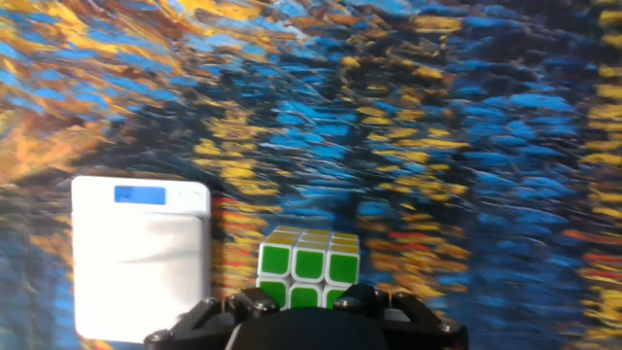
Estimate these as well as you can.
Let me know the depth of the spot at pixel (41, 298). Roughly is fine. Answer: About 14 in
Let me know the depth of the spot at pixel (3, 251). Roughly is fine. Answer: About 14 in
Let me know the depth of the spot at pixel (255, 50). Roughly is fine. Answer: About 13 in
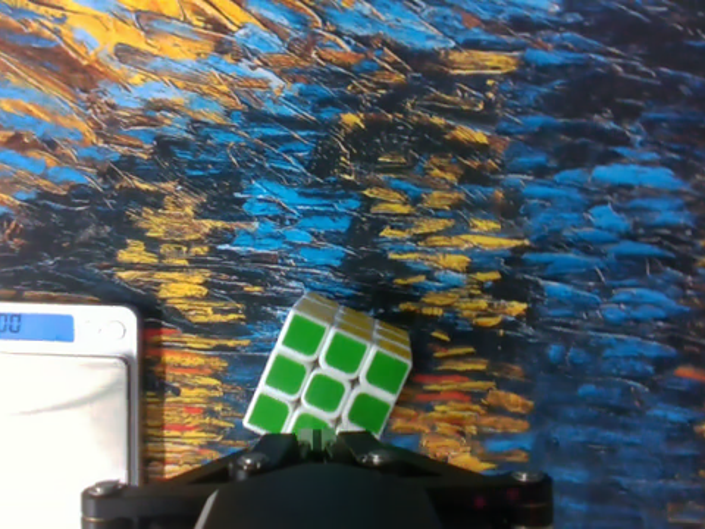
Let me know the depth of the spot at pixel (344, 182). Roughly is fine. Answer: About 13 in
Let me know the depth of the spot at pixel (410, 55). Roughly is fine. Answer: About 12 in
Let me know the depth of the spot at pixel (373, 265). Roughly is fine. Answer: About 13 in
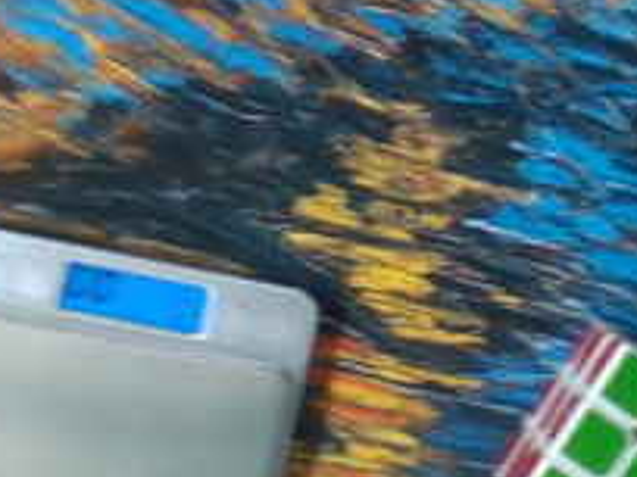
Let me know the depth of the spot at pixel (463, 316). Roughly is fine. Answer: About 17 in
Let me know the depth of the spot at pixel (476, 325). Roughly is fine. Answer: About 17 in
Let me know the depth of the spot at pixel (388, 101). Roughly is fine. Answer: About 17 in
